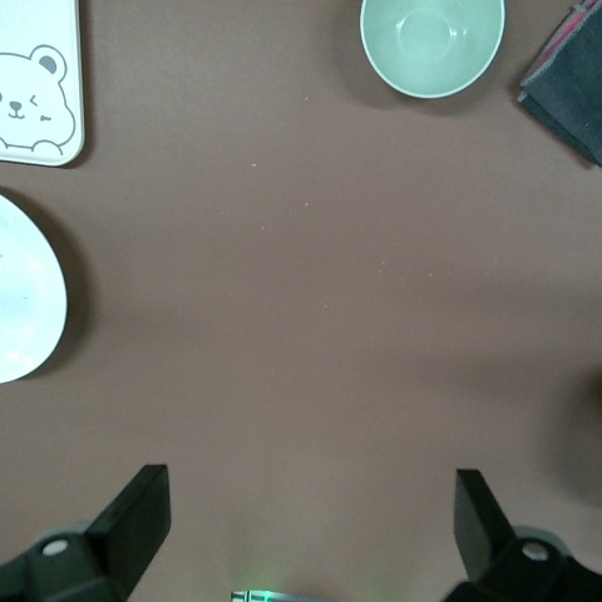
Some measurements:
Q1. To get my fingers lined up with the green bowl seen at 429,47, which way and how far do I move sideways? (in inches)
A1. 3.5 right

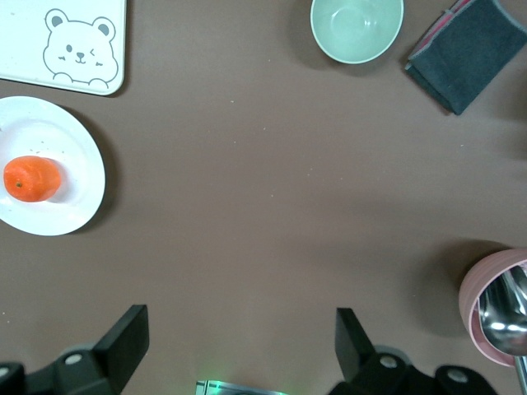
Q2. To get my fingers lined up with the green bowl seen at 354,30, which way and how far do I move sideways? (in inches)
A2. 5.6 right

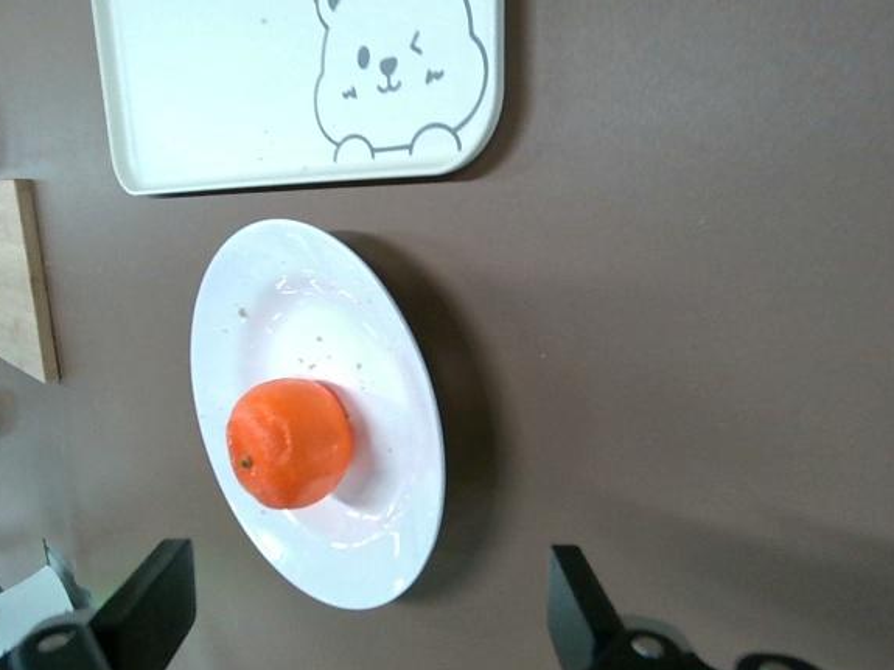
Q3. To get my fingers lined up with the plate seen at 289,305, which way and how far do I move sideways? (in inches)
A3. 2.6 left

